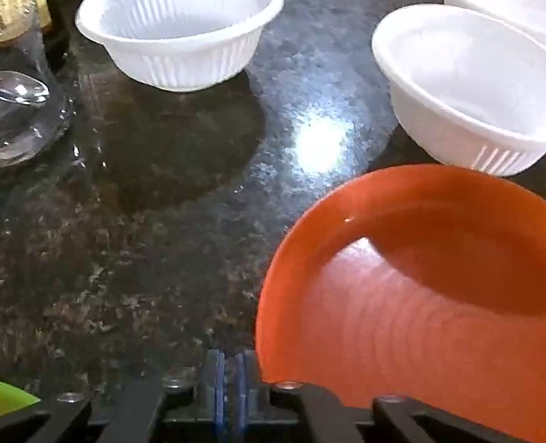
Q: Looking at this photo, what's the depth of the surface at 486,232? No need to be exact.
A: 22 centimetres
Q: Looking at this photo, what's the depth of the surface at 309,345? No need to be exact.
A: 19 centimetres
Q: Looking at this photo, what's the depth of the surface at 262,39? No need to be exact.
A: 35 centimetres
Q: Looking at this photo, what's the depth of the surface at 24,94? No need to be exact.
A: 25 centimetres
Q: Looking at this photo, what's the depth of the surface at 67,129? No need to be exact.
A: 28 centimetres
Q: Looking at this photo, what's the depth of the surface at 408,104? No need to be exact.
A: 23 centimetres
